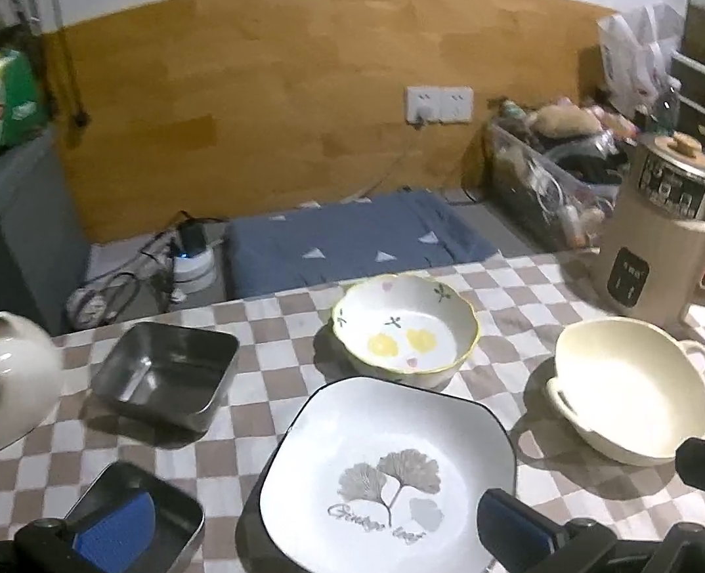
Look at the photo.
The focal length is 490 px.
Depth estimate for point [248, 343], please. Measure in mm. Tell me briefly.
Point [248, 343] sits 525mm from the camera.
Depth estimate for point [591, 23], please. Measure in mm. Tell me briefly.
Point [591, 23] sits 1063mm from the camera.
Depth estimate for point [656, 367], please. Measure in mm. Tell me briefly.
Point [656, 367] sits 462mm from the camera.
